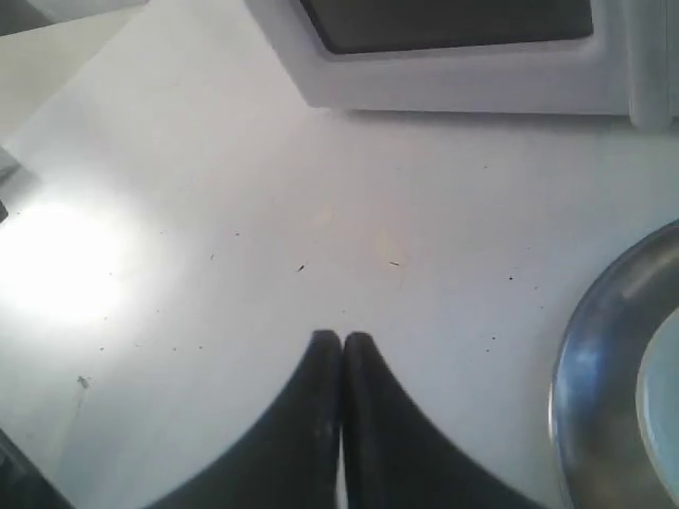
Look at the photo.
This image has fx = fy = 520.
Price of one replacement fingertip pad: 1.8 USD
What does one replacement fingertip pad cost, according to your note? One replacement fingertip pad costs 1.8 USD.
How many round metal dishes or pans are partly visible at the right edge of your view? Just one.
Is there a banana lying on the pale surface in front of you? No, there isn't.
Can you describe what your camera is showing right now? I'm looking at a pale, shiny surface scattered with small dark specks, with a bright glare on the left. A light-coloured boxy object with a dark panel sits along the top, and part of a round metal item with something pale inside it is at the right. Two dark, pointed gripper fingers reach in from the bottom.
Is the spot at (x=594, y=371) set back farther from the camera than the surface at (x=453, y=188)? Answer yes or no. no
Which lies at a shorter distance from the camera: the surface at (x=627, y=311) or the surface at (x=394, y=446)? the surface at (x=394, y=446)
